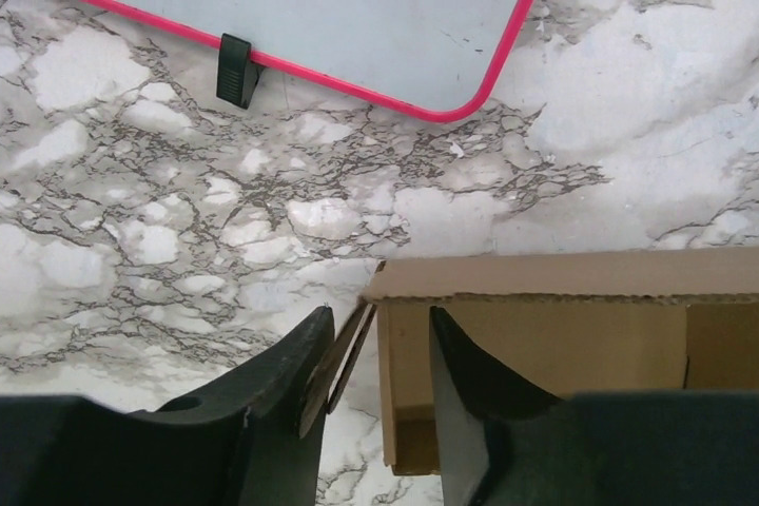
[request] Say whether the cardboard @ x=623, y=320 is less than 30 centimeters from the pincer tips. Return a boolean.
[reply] true
